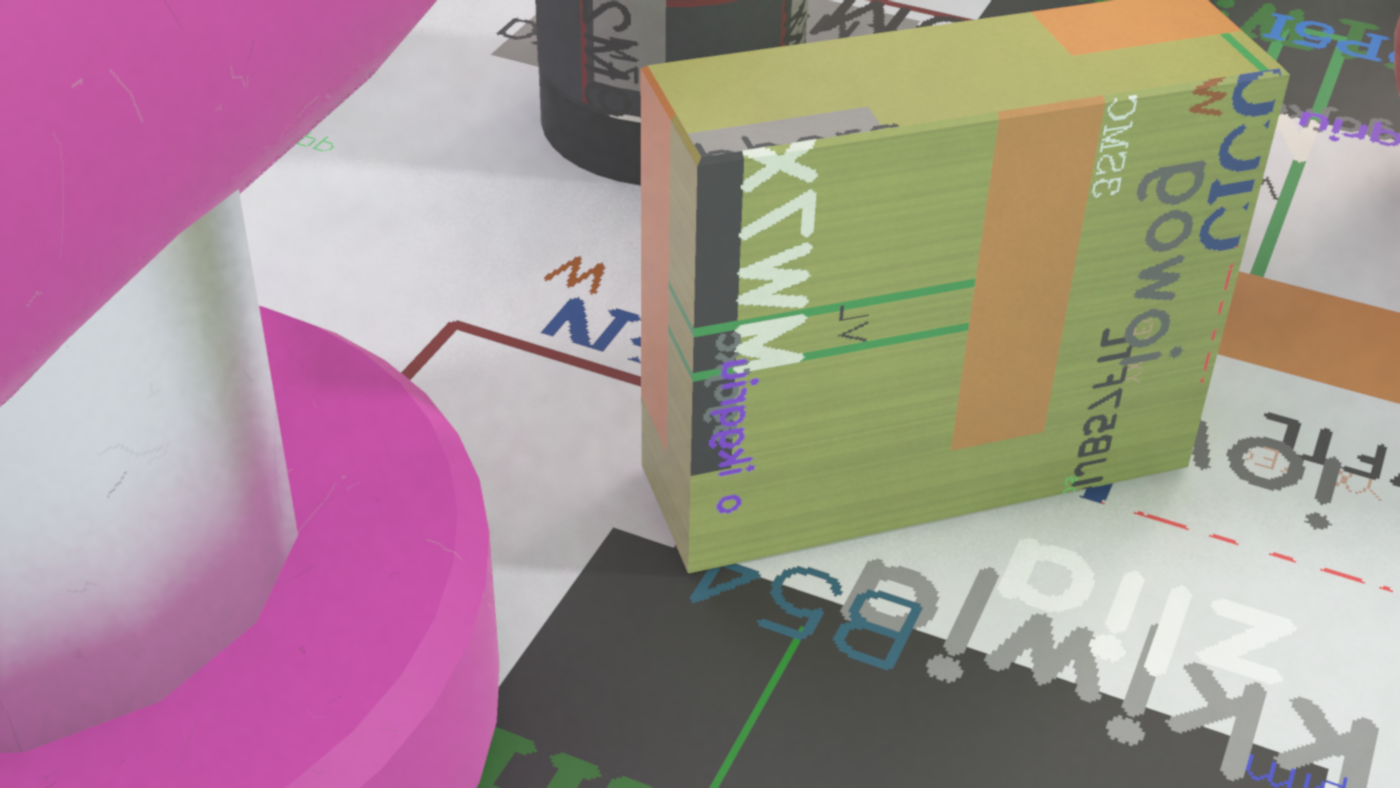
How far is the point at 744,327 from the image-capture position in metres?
0.253

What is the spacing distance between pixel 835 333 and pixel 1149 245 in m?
0.050

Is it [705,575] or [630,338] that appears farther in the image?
[630,338]

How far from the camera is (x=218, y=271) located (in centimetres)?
19.9

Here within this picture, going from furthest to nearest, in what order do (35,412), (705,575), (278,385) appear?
(705,575) → (278,385) → (35,412)

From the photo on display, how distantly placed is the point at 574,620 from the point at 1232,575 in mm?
104

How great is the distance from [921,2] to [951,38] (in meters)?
0.177

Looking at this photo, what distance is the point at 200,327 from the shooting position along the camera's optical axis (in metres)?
0.196

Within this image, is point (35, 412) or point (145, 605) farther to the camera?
point (145, 605)

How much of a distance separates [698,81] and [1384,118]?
0.209 m

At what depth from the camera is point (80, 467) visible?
0.190m

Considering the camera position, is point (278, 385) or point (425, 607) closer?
point (425, 607)

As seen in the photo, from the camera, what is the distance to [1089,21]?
0.264 meters

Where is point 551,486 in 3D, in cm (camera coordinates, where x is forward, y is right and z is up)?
(29.7, -2.4, -1.5)

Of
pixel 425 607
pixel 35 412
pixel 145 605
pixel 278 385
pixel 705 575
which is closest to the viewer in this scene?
pixel 35 412

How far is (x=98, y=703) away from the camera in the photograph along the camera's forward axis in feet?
0.690

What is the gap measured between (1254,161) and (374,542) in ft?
0.451

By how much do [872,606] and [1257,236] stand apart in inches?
5.21

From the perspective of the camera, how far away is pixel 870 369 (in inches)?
10.45

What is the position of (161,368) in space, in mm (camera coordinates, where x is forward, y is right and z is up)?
(193, -58, 3)

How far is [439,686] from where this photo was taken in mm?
222

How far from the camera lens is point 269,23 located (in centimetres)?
17.6

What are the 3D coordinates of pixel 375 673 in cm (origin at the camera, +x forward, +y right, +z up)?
(21.9, -3.9, -3.4)
